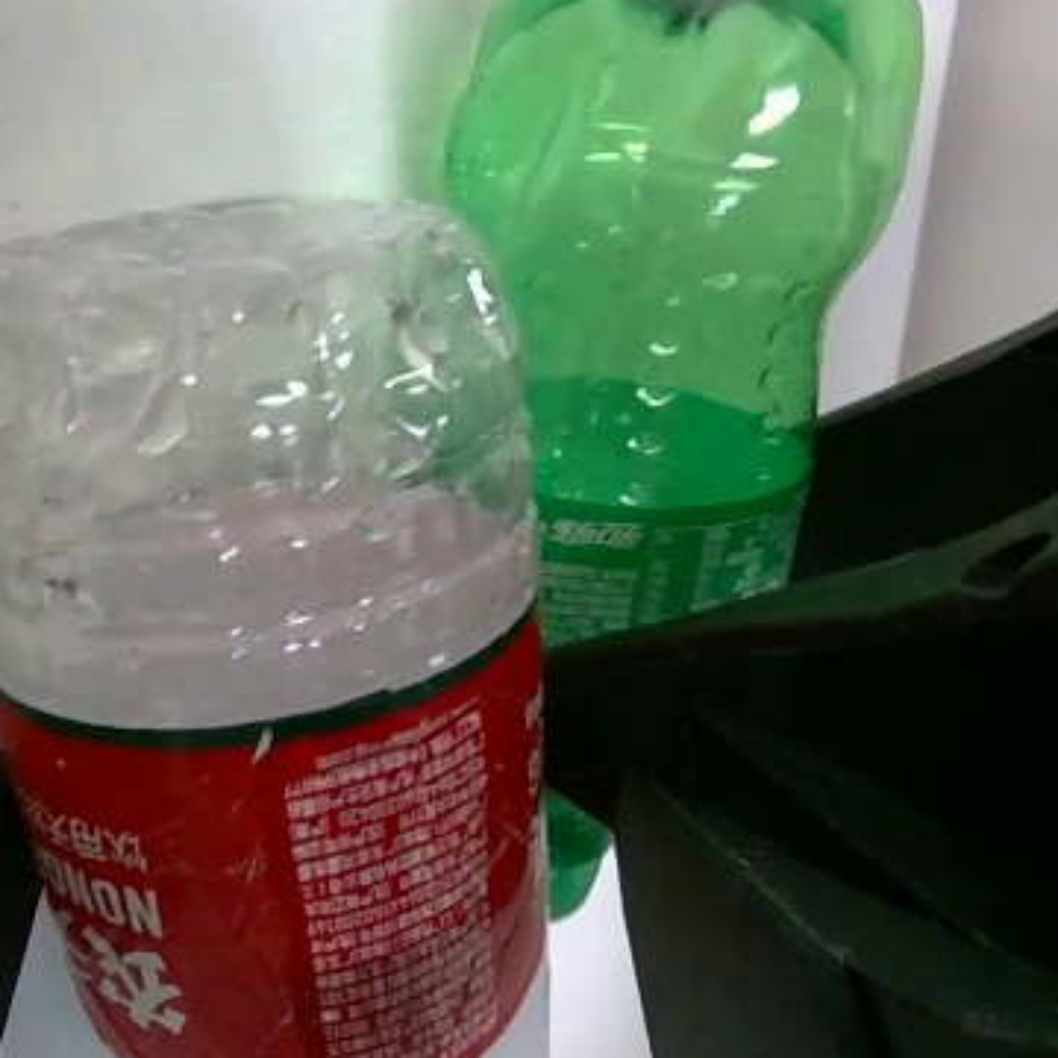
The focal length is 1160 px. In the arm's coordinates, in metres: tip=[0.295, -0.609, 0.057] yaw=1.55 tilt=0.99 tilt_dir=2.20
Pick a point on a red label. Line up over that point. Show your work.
Red label: pixel (286, 912)
Going straight down, the gripper lands at: (326, 786)
Error right in the picture ≈ -0.030 m
Error up in the picture ≈ 0.005 m, ignoring height (the point only appears below the landing spot because of the viewpoint)
Picture right, in the arm's axes = (cos(yaw), sin(yaw)) = (cos(1.55), sin(1.55)) = (0.021, 1.000)
Picture up, in the arm's axes = (-sin(yaw), cos(yaw)) = (-1.000, 0.021)
Move = error right × picture right + error up × picture up = -0.030 × (0.021, 1.000) + 0.005 × (-1.000, 0.021) = (-0.006, -0.030) m
New position = tip + move = (0.295, -0.609) + (-0.006, -0.030) = (0.289, -0.639) m
Distance to move = √((-0.006)² + (-0.030)²) = 0.031 m
Lined up to begin with (within 0.02 m)? 0.031 ≥ 0.02, so no
